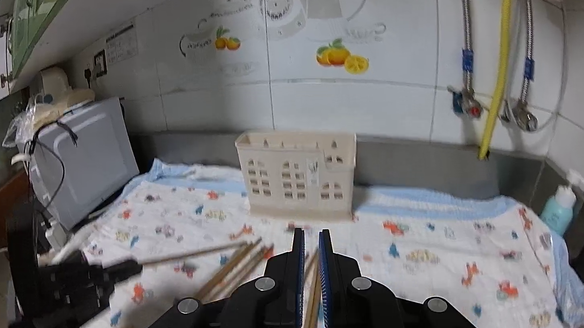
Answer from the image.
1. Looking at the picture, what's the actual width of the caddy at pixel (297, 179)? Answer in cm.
18.9 cm.
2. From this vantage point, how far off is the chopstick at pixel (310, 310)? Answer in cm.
27.6 cm.
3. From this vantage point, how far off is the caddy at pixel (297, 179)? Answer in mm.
401 mm.
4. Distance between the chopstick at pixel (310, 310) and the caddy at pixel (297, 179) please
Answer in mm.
206 mm.
